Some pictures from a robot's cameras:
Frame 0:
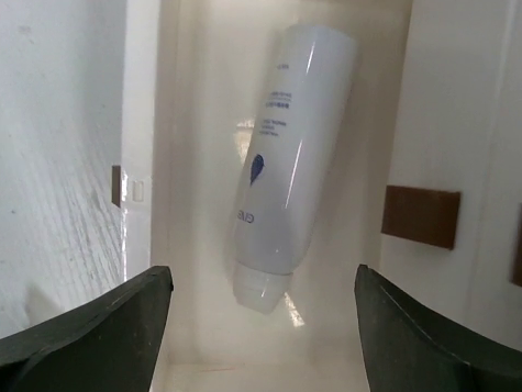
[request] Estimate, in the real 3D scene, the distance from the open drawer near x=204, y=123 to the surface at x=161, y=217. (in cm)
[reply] 6.4 centimeters
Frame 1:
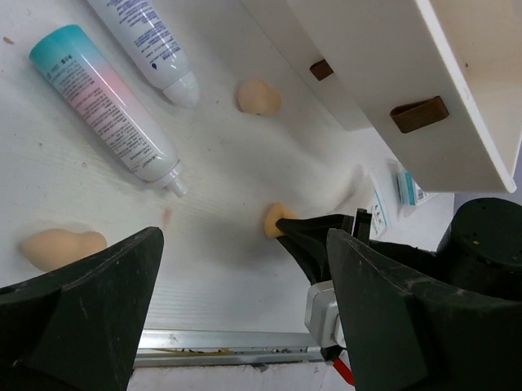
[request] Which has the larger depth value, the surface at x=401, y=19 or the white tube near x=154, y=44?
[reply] the white tube near x=154, y=44
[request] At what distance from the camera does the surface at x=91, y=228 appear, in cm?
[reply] 27.3 centimeters
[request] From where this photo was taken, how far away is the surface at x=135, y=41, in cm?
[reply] 26.8 centimeters
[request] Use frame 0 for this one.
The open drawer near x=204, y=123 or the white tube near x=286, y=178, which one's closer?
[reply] the white tube
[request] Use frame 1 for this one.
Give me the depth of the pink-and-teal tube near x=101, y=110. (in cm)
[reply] 24.5 centimeters
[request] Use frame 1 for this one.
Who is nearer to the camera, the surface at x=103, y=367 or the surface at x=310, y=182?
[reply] the surface at x=103, y=367
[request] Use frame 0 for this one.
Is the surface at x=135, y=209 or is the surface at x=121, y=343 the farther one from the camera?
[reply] the surface at x=135, y=209
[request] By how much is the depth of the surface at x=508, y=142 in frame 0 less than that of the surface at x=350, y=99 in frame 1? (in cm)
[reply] 31.4 centimeters
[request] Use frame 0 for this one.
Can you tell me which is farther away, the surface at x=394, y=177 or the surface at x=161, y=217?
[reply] the surface at x=161, y=217
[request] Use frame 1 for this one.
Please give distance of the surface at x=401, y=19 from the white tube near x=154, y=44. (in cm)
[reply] 19.3 centimeters
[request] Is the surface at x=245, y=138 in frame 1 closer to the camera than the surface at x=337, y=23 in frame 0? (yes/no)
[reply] no
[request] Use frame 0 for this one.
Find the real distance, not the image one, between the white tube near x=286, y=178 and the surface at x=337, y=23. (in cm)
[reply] 11.2 centimeters
